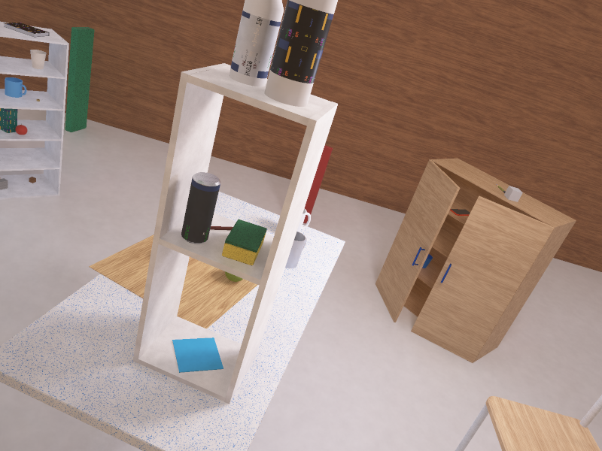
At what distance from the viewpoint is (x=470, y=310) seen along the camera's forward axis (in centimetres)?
271.1

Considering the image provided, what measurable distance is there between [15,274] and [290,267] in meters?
1.60

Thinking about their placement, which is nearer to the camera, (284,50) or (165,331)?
(284,50)

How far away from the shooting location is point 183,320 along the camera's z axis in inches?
47.66

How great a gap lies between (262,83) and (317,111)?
11.9cm

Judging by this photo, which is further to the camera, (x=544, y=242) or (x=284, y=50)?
(x=544, y=242)

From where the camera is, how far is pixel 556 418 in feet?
6.16

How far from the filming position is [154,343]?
1115 mm

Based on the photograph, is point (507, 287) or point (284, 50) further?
point (507, 287)

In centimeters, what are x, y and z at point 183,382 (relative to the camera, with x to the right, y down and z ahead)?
(-25.8, 34.5, 105.5)

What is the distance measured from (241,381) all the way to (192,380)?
11.6 cm

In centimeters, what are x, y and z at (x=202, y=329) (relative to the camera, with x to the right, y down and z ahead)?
(-24.7, 26.0, 120.1)

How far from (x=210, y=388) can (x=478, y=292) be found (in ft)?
6.54

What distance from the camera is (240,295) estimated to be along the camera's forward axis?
4.542ft

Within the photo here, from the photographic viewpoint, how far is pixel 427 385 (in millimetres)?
2530

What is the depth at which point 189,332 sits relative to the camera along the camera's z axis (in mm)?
1179

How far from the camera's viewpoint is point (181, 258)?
42.79 inches
